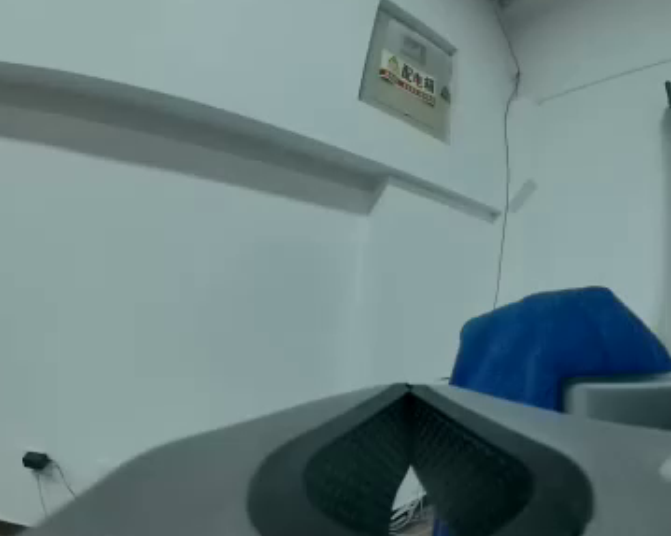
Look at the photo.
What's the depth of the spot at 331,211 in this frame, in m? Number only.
1.044
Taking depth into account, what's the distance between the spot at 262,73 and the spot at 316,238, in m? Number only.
0.568
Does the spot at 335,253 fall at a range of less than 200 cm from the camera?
Yes
